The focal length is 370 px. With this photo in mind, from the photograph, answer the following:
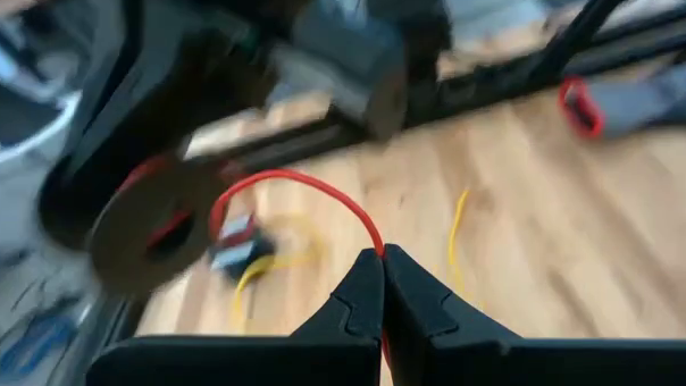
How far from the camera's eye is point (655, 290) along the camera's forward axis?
254 mm

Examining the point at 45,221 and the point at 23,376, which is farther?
the point at 23,376

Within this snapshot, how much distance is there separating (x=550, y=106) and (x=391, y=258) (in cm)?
40.7

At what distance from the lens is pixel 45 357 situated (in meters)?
1.45

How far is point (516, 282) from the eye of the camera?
0.29 meters

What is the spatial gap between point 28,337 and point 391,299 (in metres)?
2.08

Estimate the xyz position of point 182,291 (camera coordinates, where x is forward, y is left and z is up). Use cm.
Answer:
(41.6, 18.2, -11.1)

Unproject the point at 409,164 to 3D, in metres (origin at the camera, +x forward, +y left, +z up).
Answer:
(0.429, -0.077, 0.034)

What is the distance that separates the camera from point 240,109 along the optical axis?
16.6 cm

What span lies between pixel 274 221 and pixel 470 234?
22.5 cm

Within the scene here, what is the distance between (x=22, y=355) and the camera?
1.50 m

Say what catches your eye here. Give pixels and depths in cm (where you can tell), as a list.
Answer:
- small round black reel (153, 224): 15.1 cm
- thin reddish-orange wiry cord (314, 182)

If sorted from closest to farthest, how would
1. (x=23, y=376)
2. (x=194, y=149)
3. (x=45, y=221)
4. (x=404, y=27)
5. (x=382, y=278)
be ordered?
(x=382, y=278), (x=45, y=221), (x=404, y=27), (x=194, y=149), (x=23, y=376)

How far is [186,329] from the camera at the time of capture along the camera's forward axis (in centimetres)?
37.6

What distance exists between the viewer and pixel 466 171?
1.281ft

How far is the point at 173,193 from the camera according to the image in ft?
0.50
